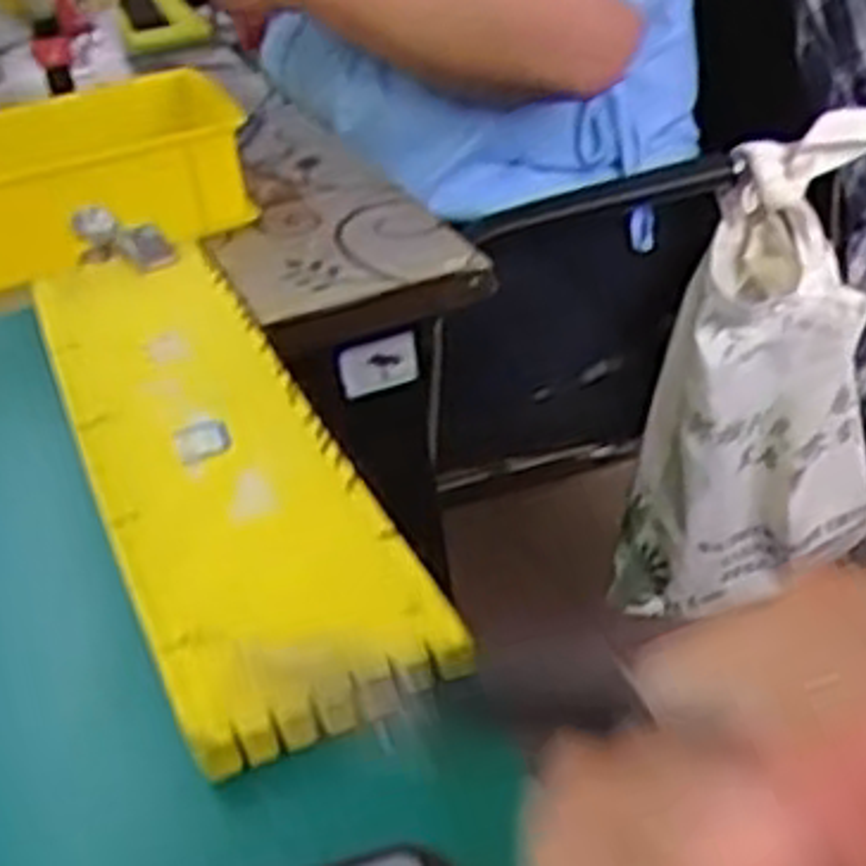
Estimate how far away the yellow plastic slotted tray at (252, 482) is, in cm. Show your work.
Edges: (112, 260), (307, 747)
Real span ≈ 19.1 cm
Apparent span = sqrt((307 - 112)^2 + (747 - 260)^2) = 525 px
Focal length ≈ 1340 px
Depth = focal length * real span / apparent span = 1340 * 19.1 / 525 = 48.8 cm
